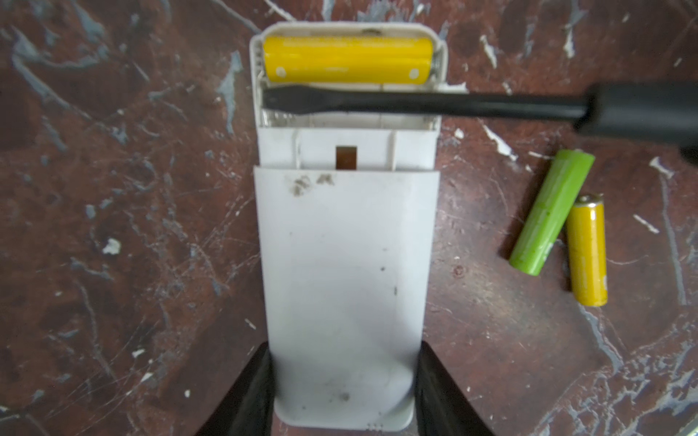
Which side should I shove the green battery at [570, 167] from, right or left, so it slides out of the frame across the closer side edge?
left
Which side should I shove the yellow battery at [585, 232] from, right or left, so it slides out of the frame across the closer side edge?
left
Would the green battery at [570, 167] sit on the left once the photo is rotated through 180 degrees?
yes
